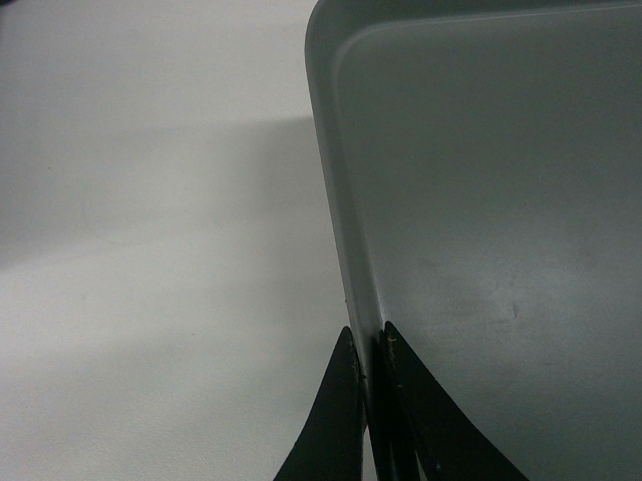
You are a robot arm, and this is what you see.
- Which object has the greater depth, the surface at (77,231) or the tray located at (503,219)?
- the surface at (77,231)
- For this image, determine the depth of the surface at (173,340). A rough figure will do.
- 16cm
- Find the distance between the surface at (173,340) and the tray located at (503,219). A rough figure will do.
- 13cm
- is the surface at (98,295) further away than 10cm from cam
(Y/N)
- Y
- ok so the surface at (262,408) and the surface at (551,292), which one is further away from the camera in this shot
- the surface at (262,408)
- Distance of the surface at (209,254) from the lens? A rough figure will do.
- 17cm
